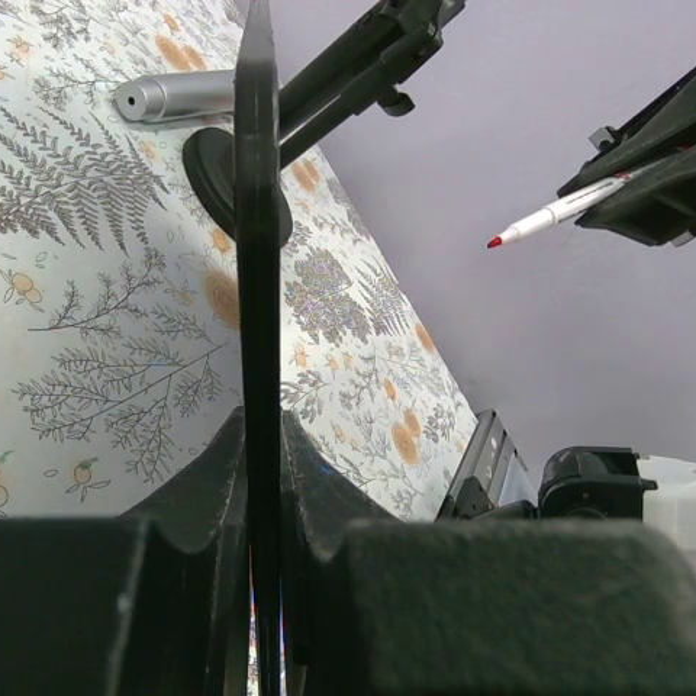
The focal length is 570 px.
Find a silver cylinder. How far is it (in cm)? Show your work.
Pixel: (177, 94)
Endpoints: (172, 75), (176, 118)
Span in the image = sqrt((176 - 172)**2 + (118 - 75)**2) = 43 px
Actual span ~ 3.0 cm
Depth = focal length * actual span / span in the image = 570 * 3.0 / 43 = 39.8 cm
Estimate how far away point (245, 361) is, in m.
0.084
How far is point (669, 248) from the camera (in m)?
0.620
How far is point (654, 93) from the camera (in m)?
0.595
